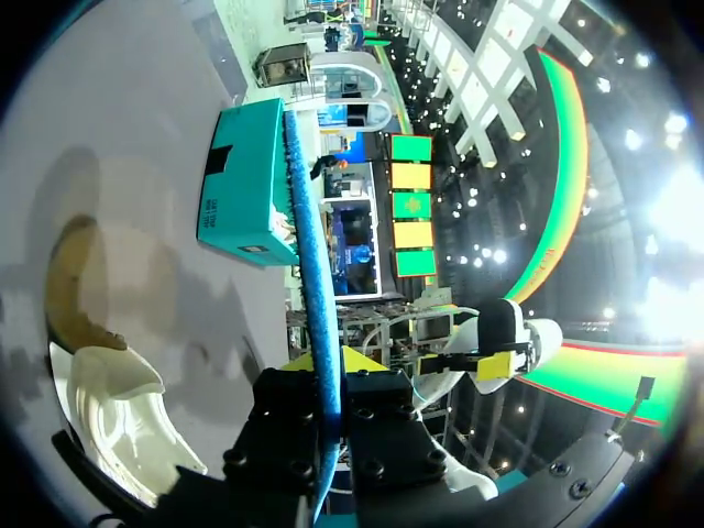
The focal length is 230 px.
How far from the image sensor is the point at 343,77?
4.487 m

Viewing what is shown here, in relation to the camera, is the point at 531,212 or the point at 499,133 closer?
the point at 531,212

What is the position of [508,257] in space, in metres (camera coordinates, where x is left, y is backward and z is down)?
(-4.107, -4.768, -0.132)

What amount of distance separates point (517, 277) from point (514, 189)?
7.127 ft

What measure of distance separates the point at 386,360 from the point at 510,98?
20.609 ft

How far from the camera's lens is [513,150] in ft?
13.689

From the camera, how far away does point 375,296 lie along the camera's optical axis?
716.4cm

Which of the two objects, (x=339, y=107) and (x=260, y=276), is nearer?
(x=260, y=276)

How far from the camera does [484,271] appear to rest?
18.562 feet

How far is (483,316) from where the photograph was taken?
0.285m

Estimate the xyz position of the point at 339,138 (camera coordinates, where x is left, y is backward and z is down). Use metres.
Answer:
(0.161, -6.780, -4.055)

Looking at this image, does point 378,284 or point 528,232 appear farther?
point 378,284

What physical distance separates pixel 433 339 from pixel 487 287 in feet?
14.498

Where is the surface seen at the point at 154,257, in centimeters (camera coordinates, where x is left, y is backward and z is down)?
(25.2, -23.3, -0.7)

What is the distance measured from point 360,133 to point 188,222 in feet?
27.326

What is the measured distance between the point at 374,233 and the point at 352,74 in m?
4.879

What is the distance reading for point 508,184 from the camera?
4.577m

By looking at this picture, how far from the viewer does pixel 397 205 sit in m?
7.562

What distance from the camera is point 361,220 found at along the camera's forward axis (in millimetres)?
7451

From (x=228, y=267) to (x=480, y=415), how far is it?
7.495 m

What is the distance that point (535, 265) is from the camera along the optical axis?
140.64 inches

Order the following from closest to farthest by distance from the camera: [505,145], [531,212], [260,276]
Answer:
[260,276] → [531,212] → [505,145]

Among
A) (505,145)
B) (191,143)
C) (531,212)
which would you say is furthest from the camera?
(505,145)
